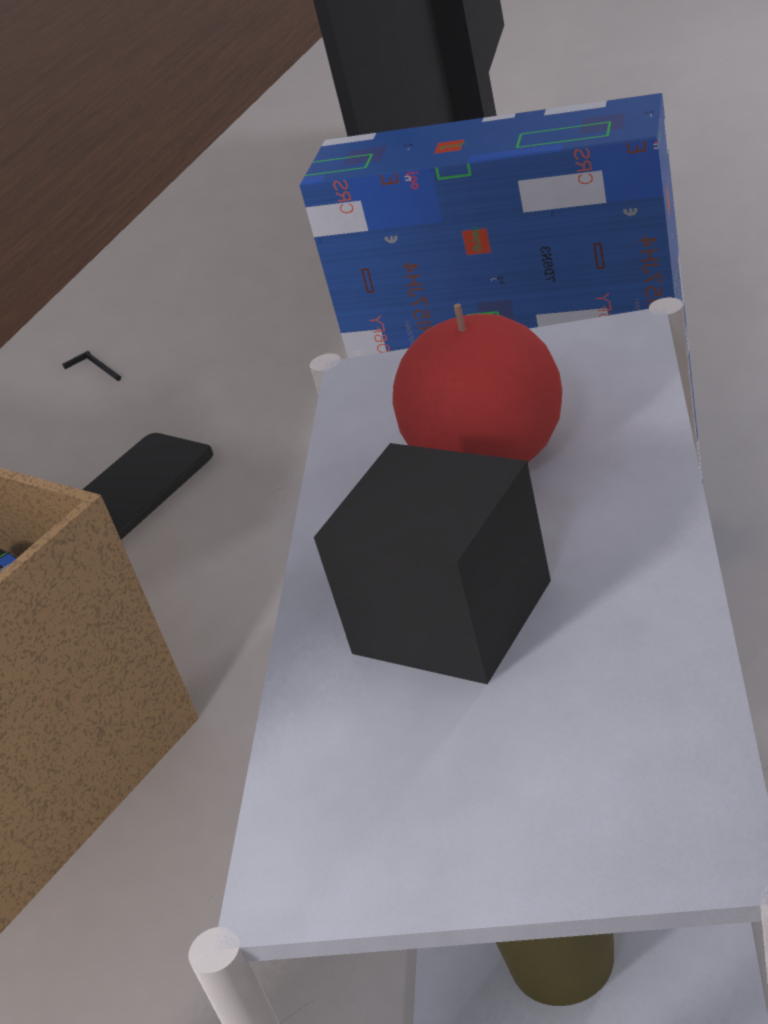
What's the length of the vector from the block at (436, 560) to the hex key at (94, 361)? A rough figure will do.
85 centimetres

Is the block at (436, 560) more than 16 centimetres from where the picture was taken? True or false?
true

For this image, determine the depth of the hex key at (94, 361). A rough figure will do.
119 centimetres

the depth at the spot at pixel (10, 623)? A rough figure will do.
67 centimetres

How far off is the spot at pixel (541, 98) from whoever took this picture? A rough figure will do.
146 centimetres

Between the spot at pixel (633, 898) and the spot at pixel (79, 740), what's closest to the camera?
the spot at pixel (633, 898)

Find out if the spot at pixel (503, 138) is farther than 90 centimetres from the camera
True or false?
false

